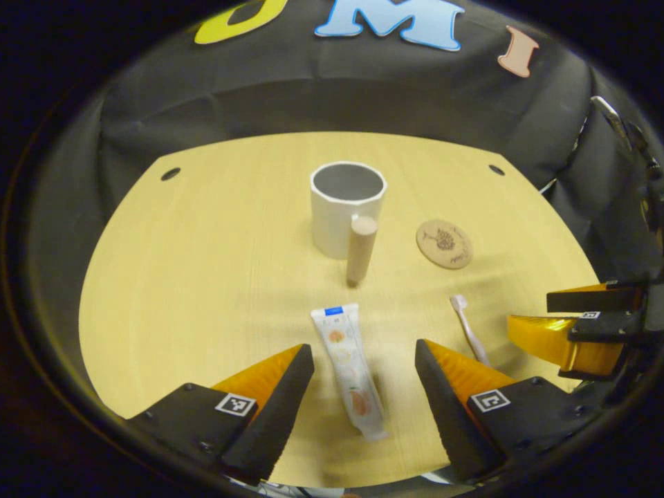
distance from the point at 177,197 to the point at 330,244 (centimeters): 31
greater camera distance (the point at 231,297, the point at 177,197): point at 177,197
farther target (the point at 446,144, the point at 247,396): point at 446,144
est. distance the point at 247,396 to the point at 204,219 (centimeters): 28
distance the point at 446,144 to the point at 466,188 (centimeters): 24
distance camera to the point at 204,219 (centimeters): 28
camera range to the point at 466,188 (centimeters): 35
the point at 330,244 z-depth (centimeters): 22
